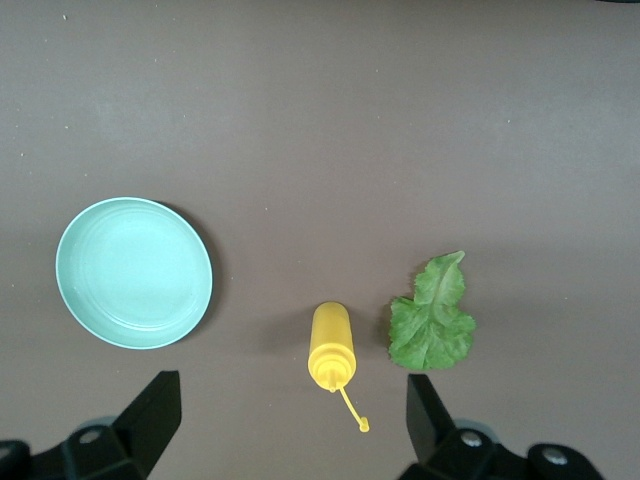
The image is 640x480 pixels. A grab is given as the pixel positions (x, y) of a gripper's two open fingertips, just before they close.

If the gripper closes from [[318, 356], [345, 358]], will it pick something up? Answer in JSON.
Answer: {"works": false, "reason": "too_narrow"}

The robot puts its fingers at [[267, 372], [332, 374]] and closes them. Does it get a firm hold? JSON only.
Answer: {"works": false, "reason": "finger_hits_object"}

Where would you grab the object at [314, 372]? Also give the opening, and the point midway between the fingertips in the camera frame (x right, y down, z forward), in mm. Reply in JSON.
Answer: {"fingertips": [[298, 357], [364, 357]], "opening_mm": 67, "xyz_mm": [10, 118, 394]}

